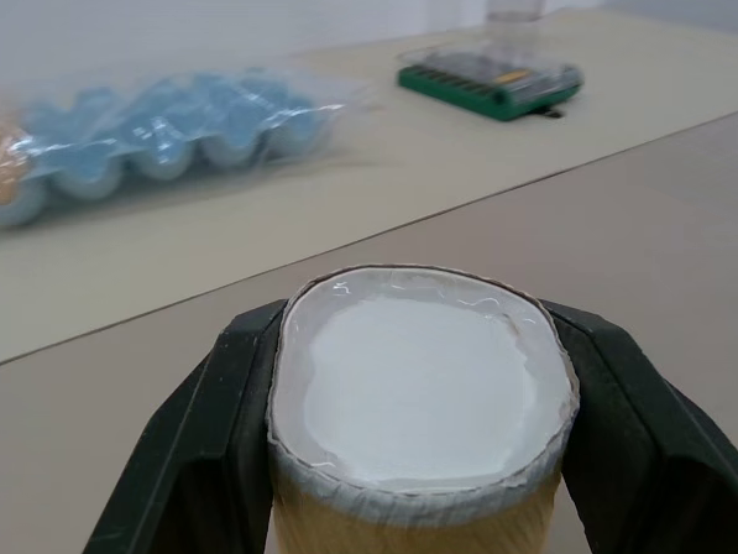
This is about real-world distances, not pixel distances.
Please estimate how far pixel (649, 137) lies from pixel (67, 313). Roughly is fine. 43 cm
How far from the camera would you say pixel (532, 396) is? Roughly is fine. 7 cm
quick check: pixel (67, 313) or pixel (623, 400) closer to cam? Pixel (623, 400)
